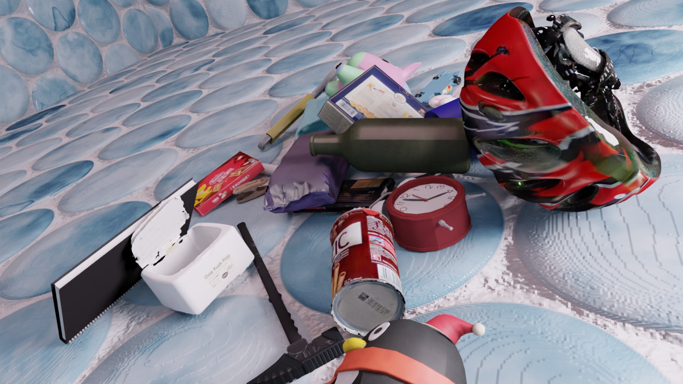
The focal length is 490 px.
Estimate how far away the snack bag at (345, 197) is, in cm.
70.1
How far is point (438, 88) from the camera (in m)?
0.915
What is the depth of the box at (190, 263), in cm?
58.6
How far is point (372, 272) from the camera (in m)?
0.458
